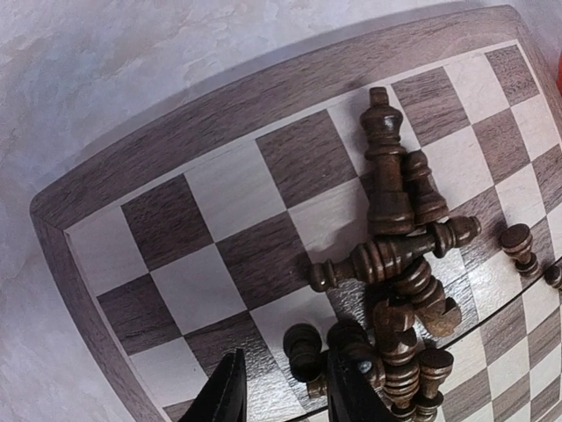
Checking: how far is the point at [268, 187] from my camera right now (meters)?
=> Around 0.117 m.
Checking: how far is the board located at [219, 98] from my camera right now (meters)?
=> Around 0.116 m.
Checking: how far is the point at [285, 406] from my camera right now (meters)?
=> Around 0.120 m.
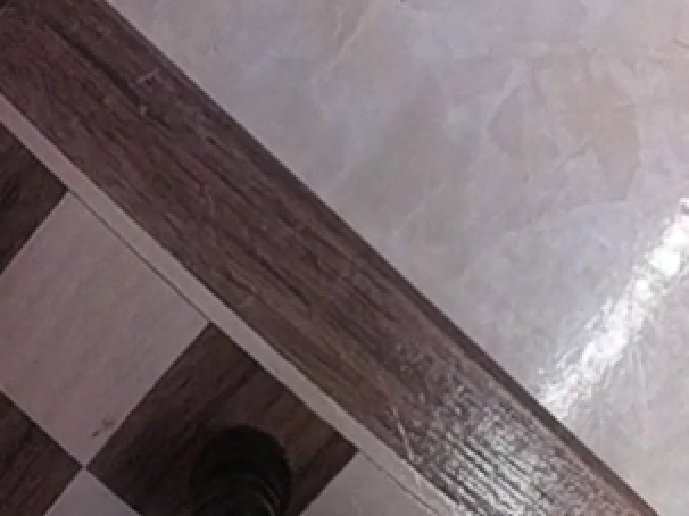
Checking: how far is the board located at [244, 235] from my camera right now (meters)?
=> Around 0.118 m.
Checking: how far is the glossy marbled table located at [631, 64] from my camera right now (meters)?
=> Around 0.147 m.
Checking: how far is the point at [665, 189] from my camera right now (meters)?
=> Around 0.148 m.
